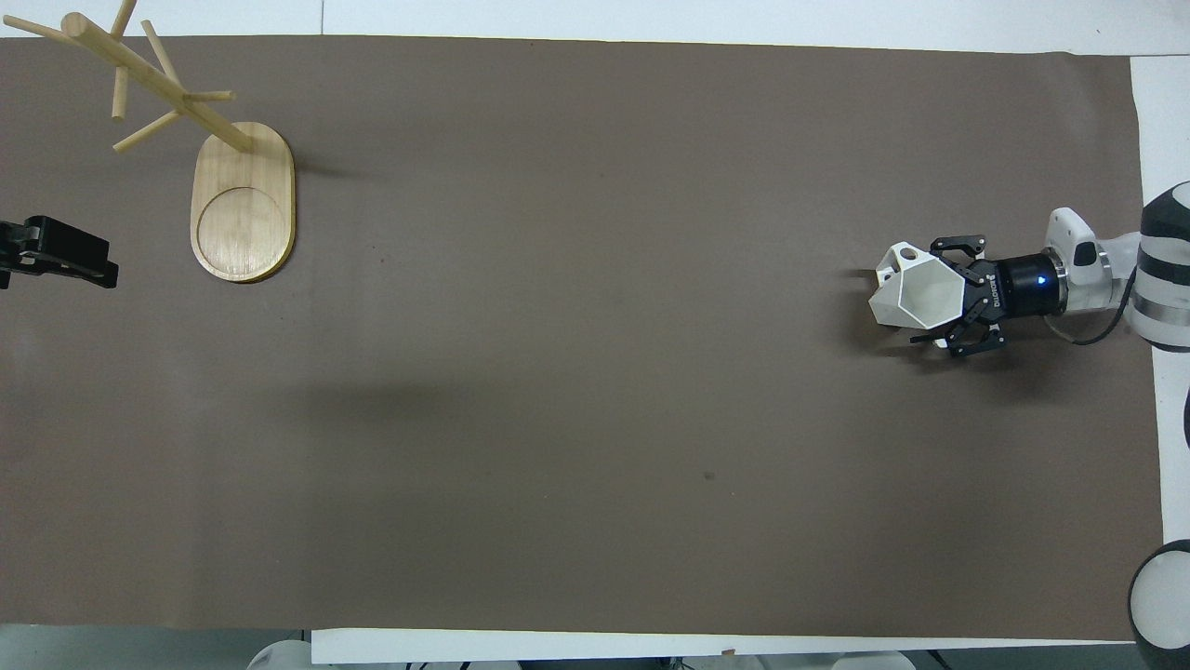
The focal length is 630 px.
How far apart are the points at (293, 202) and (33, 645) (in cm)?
154.0
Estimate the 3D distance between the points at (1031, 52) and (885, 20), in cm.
20.9
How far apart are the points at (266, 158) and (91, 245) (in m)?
0.41
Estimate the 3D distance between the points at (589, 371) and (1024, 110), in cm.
70.8
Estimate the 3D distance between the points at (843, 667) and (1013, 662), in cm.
99.8
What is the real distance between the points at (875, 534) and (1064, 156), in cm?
58.3
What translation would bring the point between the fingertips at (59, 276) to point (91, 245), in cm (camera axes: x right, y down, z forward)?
6.9, -1.9, -5.3
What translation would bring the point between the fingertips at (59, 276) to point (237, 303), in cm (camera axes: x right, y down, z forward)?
-2.3, 0.8, 30.8
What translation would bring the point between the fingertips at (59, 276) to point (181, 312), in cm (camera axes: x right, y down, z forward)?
-9.8, 1.9, 30.8
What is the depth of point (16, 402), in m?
0.84
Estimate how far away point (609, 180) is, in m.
0.87
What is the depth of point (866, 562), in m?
0.83
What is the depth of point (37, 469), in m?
0.83
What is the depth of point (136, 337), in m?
0.85
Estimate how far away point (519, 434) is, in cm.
84.2
